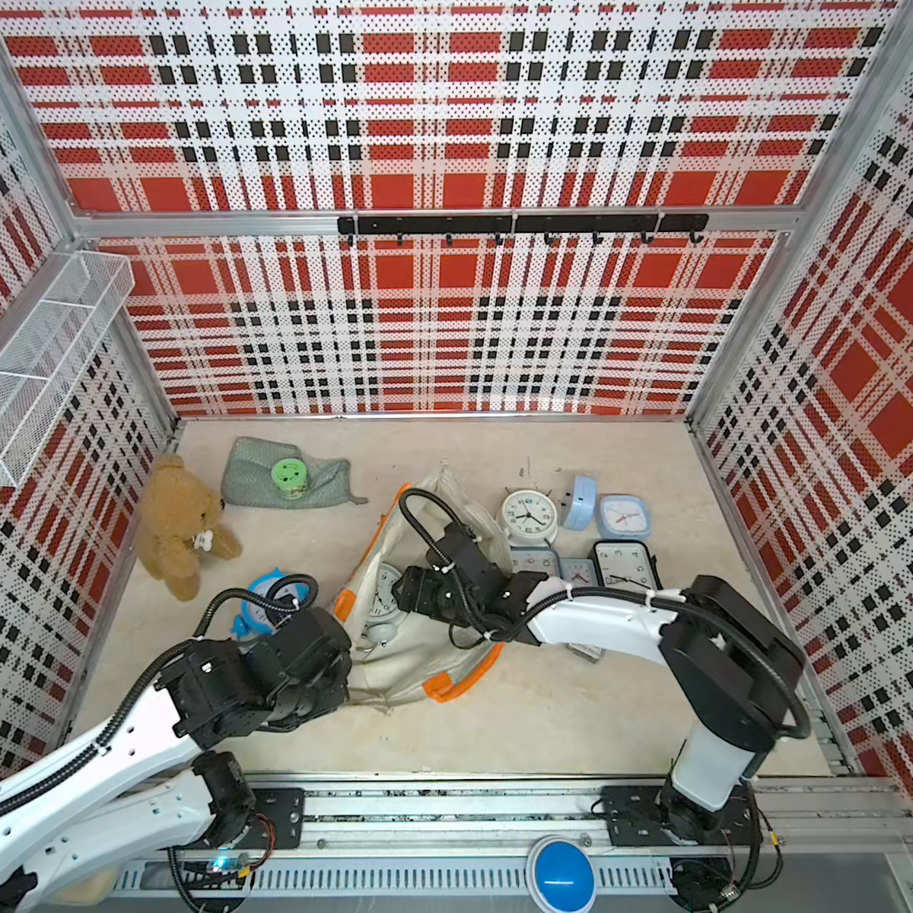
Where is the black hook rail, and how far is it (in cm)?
(648, 224), 89.5 cm
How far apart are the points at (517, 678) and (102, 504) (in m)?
0.80
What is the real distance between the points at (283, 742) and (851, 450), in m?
0.96
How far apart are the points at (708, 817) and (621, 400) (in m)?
0.84
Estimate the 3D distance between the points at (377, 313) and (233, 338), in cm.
29.4
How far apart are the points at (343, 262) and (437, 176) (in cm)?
22.0
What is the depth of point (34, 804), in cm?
42.3
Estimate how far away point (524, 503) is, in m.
1.03
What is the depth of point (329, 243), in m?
0.96
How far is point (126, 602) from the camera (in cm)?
96.3
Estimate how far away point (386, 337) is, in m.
1.13
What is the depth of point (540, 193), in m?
0.89
